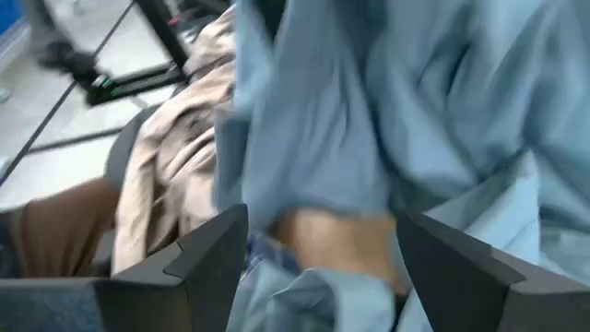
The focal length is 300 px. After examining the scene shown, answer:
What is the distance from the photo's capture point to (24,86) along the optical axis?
2.871m

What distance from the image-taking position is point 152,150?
40.6cm

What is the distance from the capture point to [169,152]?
403mm

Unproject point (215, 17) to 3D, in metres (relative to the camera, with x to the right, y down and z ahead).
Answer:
(-0.164, -0.303, 0.595)

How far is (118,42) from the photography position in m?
2.947

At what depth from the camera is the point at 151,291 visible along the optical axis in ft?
0.153

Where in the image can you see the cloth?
(370, 120)

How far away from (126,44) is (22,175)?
1.542 m

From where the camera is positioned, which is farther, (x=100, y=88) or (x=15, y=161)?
(x=15, y=161)

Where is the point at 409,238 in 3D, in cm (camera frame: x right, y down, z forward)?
(3.6, 2.3, 9.6)

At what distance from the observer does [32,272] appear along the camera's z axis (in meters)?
0.623

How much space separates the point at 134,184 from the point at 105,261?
10.0 cm

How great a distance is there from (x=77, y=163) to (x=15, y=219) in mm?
1476

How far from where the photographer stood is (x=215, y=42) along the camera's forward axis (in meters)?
0.500

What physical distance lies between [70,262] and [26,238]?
10.6cm

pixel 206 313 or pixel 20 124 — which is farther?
pixel 20 124

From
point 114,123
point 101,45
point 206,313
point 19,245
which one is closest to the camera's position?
point 206,313

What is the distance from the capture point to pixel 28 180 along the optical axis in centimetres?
192.2
